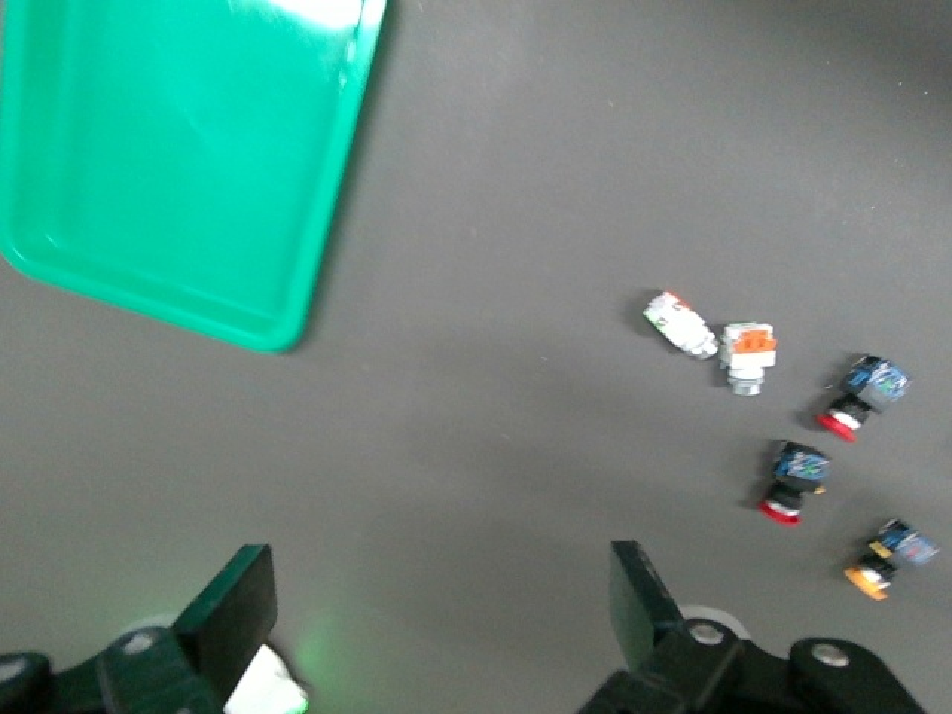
So how far away from us is the white button in this picture (cm)?

Its depth is about 48.1 centimetres.

So how far away from us is the green tray in this picture (cm)?

Its depth is about 50.1 centimetres.

Can you measure the green tray located at (150, 296) to the white button located at (682, 323) (cm)?

45.8 centimetres

How far should the jaws open to grab the white button (cm)?

Maybe 3.3 centimetres.

